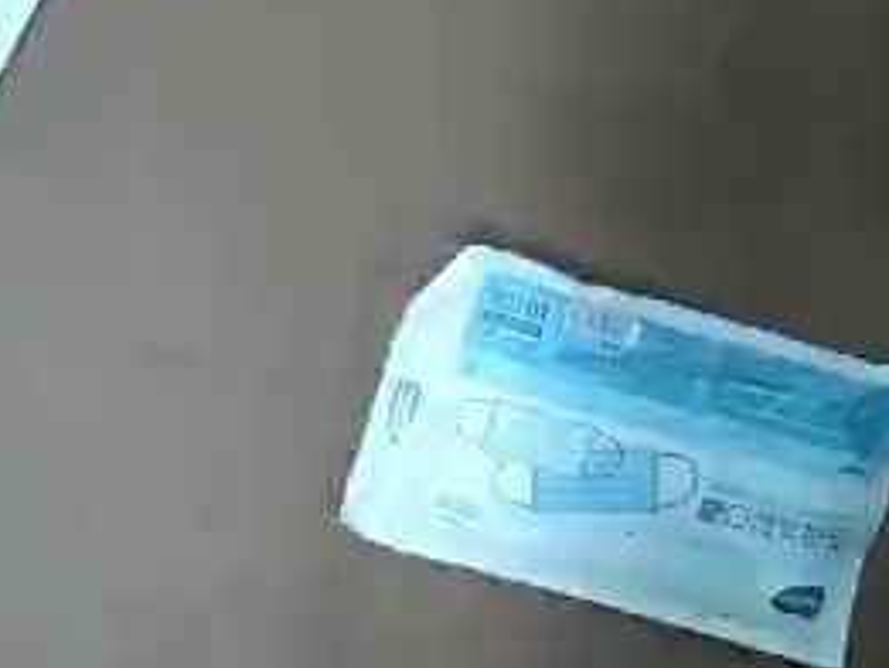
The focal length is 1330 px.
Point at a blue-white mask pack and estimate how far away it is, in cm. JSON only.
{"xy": [642, 451], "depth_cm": 59.7}
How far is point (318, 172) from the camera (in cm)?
59.6
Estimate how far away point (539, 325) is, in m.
0.590
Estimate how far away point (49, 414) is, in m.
0.619
